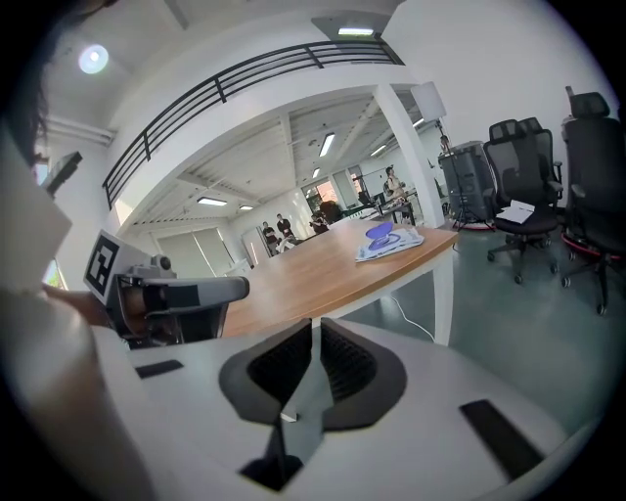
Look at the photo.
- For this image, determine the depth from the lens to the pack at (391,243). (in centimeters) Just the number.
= 45.1
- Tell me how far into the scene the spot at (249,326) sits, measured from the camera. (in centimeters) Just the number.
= 41.6
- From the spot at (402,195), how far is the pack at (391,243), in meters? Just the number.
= 3.919
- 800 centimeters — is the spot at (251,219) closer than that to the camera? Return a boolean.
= True
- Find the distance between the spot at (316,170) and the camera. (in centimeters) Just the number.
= 473.5
